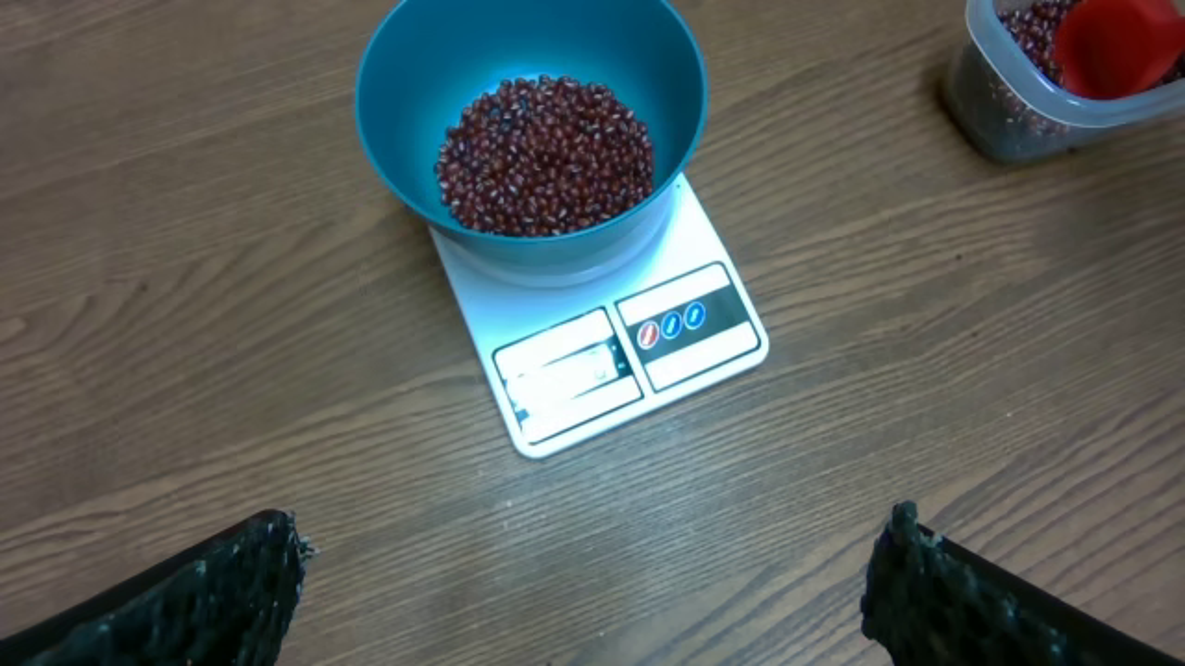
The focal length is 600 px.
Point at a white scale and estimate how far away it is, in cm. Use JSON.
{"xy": [611, 335], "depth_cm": 33.1}
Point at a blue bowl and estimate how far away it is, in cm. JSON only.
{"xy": [450, 47], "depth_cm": 32.9}
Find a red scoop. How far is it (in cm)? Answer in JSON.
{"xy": [1121, 36], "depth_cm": 34.9}
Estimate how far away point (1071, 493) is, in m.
0.327
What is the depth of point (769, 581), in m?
0.310
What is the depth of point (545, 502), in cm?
32.1
